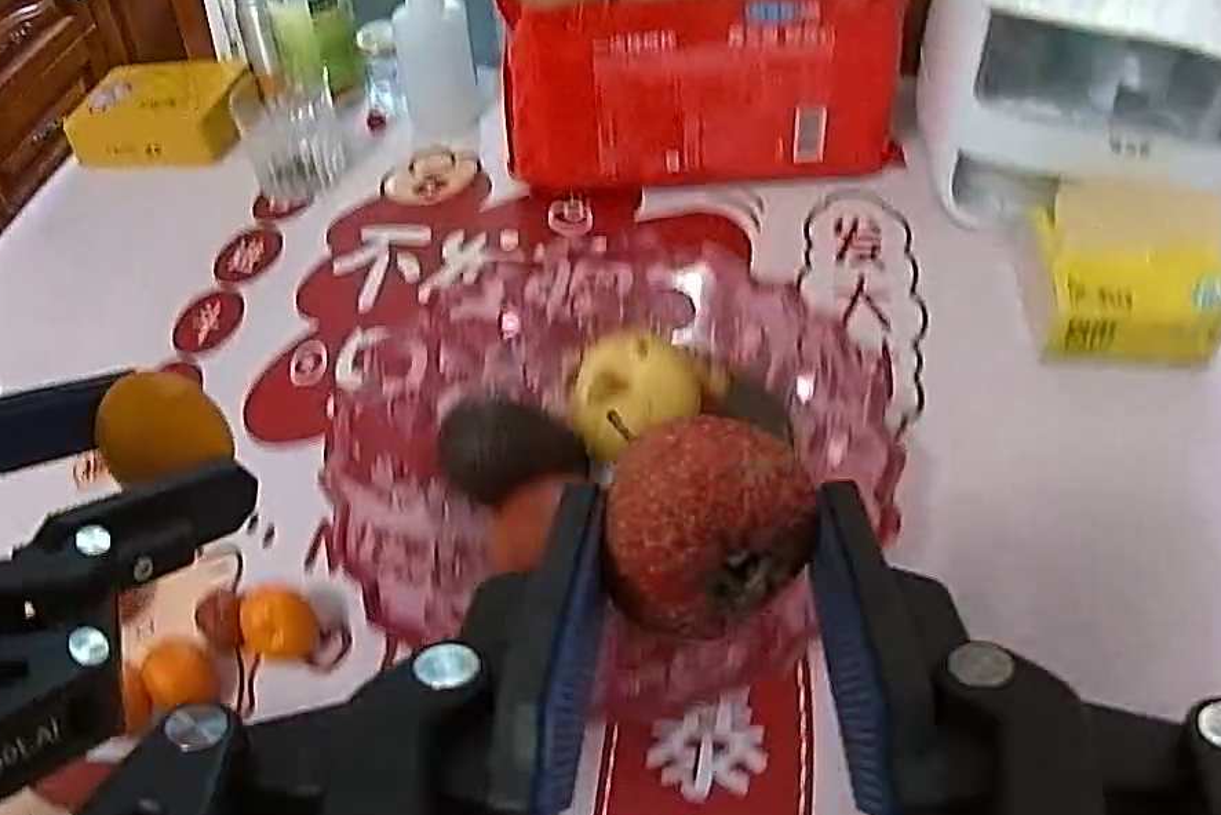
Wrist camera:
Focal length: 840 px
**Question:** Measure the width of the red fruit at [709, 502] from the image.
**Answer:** 2.8 cm

